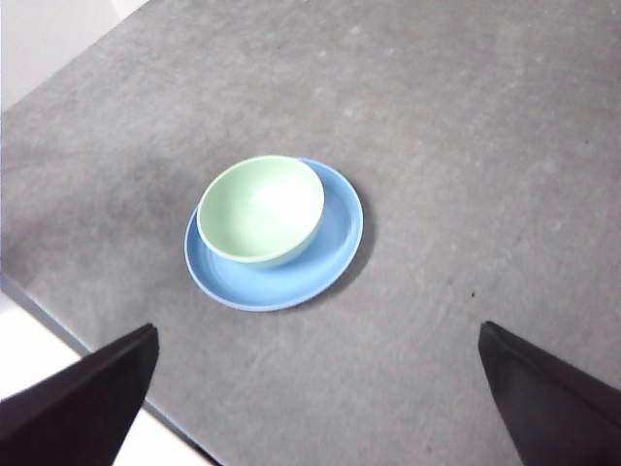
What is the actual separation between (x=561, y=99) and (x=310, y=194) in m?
0.339

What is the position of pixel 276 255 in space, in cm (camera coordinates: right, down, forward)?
(-4.1, 2.3, 42.0)

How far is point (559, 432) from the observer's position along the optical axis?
88mm

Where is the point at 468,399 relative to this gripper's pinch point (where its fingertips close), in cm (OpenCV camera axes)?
(12.8, 11.4, 25.4)

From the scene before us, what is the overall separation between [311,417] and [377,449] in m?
0.062

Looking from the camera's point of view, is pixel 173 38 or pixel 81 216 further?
pixel 173 38

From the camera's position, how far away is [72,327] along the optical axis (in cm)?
47.7

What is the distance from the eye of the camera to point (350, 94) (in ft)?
1.993

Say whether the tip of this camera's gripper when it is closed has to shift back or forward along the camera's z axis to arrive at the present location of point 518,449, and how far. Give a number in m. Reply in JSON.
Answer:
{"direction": "back", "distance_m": 0.020}

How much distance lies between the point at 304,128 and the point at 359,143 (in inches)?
3.21

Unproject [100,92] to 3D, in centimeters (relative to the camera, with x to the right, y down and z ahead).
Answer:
(-34.6, -22.1, 69.9)

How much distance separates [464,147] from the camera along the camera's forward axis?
52.5cm

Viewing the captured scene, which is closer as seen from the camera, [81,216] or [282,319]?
[282,319]

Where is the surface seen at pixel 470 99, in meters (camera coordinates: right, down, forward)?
(0.195, -0.170, 0.565)

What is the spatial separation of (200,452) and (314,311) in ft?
0.534

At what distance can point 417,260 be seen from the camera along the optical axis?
455 mm

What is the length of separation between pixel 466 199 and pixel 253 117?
31.0 cm

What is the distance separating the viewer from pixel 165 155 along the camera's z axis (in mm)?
599

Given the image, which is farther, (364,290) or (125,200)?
(125,200)

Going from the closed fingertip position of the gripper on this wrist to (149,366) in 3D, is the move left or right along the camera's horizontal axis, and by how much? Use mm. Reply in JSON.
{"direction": "left", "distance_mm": 47}

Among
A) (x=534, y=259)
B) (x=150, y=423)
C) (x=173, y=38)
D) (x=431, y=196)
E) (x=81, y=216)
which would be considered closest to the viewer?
(x=150, y=423)

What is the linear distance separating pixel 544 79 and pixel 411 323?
1.235ft

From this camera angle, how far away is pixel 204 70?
690 millimetres

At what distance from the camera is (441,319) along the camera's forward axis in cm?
41.8

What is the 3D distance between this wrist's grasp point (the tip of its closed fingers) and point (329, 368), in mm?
303

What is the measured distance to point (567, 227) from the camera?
0.449 meters

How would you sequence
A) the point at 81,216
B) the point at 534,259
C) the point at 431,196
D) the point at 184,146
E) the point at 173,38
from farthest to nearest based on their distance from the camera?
the point at 173,38, the point at 184,146, the point at 81,216, the point at 431,196, the point at 534,259
